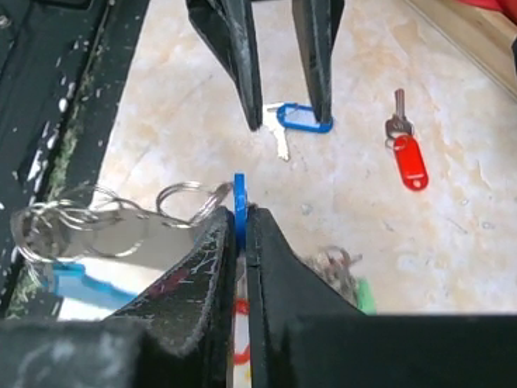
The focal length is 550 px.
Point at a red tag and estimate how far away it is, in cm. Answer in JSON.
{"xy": [406, 148], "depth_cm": 45.9}
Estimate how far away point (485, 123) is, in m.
0.479
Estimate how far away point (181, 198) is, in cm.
42.9
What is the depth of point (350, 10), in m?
0.523
